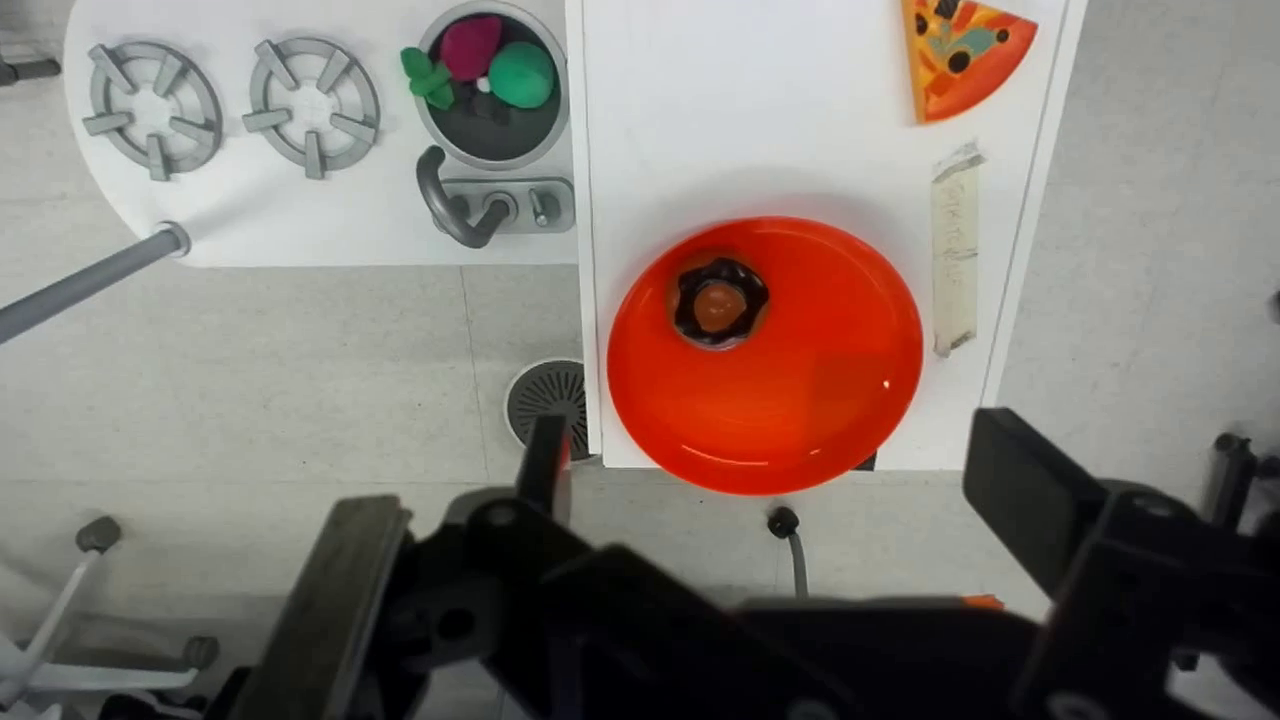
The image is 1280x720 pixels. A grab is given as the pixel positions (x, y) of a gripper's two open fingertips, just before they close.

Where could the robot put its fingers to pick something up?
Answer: [[688, 215], [746, 347]]

